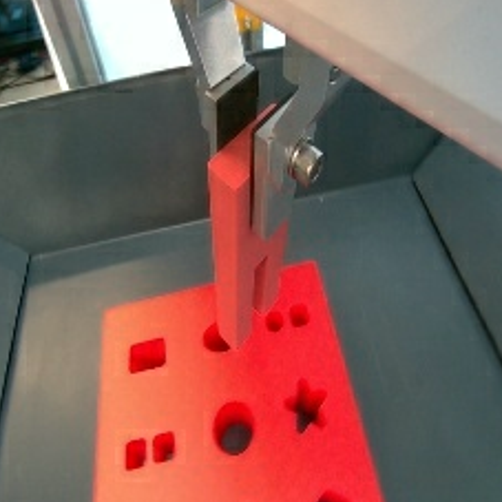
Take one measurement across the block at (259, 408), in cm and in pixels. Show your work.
Actual size ~ 23.1 cm
Edges: (100, 408), (357, 408)
Size in pixels = 357 - 100 = 257 px
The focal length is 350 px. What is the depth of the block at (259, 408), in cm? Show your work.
Distance from the camera = focal length * actual size / size in pixels = 350 * 23.1 / 257 = 31.5 cm
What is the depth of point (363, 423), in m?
0.341
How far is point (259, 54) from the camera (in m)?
0.384
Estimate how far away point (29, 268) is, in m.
0.459
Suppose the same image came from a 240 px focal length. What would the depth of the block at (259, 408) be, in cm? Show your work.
Distance from the camera = focal length * actual size / size in pixels = 240 * 23.1 / 257 = 21.6 cm
